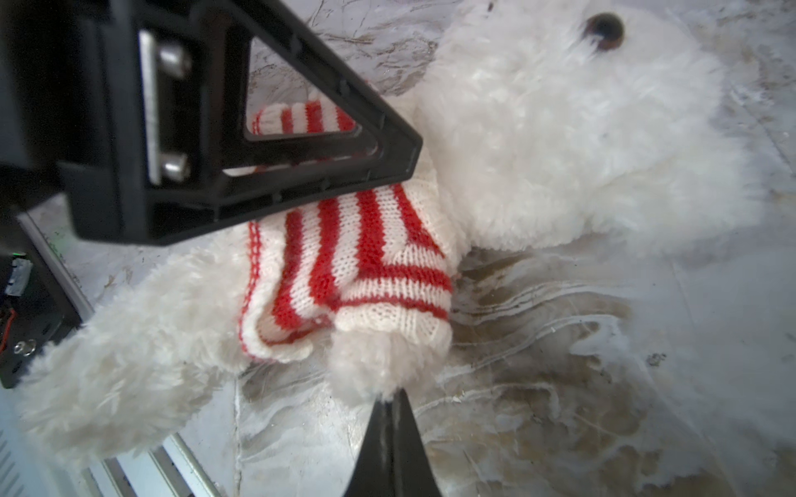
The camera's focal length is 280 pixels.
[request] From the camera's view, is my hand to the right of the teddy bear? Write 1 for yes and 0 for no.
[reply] 0
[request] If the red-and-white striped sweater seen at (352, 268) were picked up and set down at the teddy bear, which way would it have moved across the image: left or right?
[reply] right
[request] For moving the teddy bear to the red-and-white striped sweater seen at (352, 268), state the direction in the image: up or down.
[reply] down
